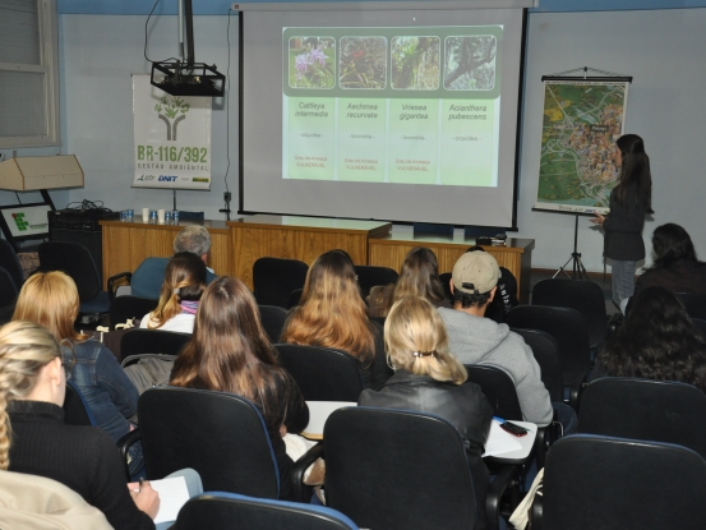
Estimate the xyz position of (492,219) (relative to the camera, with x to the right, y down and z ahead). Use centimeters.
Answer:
(139, -46, 778)

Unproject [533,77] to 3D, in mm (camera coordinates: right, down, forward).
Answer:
(1816, -1893, 7878)

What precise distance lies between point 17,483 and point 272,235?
17.2ft

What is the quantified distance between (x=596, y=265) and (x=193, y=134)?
15.5 ft

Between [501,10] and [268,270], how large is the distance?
3.69m

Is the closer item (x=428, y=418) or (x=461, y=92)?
(x=428, y=418)

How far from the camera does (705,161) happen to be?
7.50 m

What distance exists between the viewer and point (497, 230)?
6.98m

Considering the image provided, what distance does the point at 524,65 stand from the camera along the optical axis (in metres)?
7.40

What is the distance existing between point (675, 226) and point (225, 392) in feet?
10.6

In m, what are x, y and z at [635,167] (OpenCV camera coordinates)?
(2.12, -0.73, 5.87)

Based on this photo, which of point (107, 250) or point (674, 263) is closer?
point (674, 263)

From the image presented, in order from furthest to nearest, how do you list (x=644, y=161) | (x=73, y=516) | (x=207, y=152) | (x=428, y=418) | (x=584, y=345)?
(x=207, y=152), (x=644, y=161), (x=584, y=345), (x=428, y=418), (x=73, y=516)

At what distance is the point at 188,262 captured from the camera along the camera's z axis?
11.4 ft

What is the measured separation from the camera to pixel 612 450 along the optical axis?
2.00 metres

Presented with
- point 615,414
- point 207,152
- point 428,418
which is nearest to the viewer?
point 428,418

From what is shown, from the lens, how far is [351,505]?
2.35m

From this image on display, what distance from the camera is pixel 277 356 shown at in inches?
110

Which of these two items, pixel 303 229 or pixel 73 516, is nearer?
pixel 73 516

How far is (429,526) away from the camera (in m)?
2.28

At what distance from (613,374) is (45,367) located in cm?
204

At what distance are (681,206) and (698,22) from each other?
173 cm

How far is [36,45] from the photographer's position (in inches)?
371
